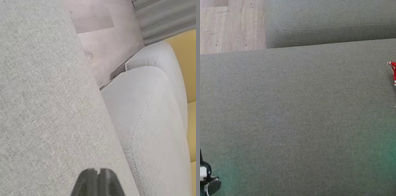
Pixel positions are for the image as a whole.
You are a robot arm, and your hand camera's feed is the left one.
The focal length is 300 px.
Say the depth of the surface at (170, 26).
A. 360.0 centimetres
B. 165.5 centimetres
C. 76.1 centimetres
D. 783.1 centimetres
A.
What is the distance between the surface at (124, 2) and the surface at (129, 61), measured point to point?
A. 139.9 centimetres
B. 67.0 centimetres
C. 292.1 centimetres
A.
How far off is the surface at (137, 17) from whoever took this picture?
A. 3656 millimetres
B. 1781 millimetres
A.
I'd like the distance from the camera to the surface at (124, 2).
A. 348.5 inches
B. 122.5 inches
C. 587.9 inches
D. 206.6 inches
B.
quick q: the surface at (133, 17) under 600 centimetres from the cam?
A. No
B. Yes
B.
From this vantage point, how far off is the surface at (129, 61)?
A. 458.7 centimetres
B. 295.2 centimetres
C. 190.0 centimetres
C.
